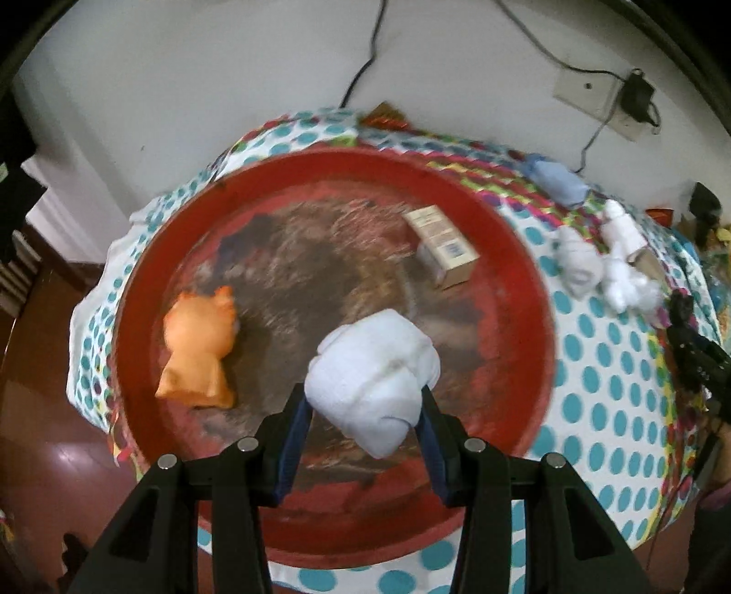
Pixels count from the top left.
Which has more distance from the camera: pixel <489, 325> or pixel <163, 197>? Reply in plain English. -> Looking at pixel <163, 197> and pixel <489, 325>, the one further back is pixel <163, 197>.
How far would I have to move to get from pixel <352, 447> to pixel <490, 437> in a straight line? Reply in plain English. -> Measured point to point, pixel <352, 447> and pixel <490, 437> are 0.090 m apart.
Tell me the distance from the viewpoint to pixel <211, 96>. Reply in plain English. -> The distance between the lens and pixel <211, 96> is 0.300 m.
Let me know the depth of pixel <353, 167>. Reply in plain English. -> The camera sees pixel <353, 167> at a depth of 0.251 m.
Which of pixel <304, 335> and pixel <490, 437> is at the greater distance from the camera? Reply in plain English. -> Between pixel <304, 335> and pixel <490, 437>, the more distant from the lens is pixel <304, 335>.
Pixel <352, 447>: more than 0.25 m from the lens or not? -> Nope.
